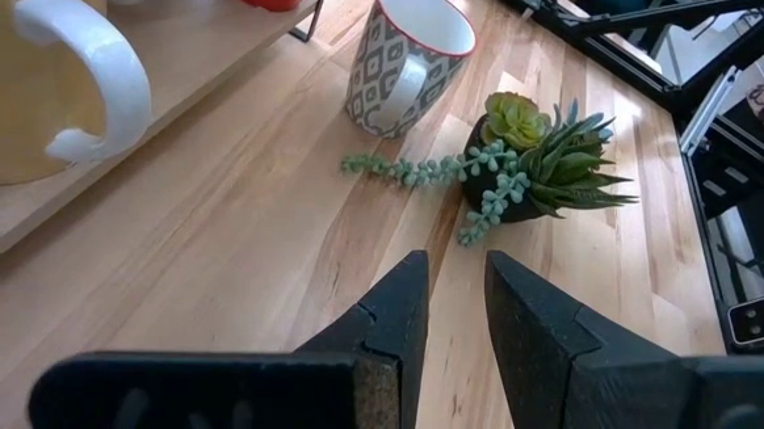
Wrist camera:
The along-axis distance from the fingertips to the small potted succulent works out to 21.4 centimeters.
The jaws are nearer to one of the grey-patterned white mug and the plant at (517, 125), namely the grey-patterned white mug.
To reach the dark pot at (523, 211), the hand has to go right.
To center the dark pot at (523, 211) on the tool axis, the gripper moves 6.8 centimeters right and 7.0 centimeters down.
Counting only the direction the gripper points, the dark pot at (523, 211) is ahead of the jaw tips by 21.5 centimeters.
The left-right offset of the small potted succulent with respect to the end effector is 6.9 centimeters right.
